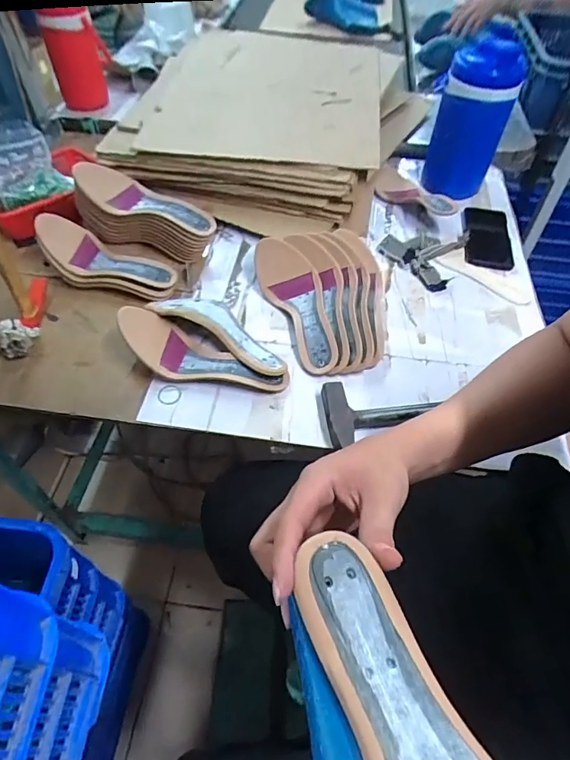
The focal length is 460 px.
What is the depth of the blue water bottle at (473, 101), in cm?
83.8
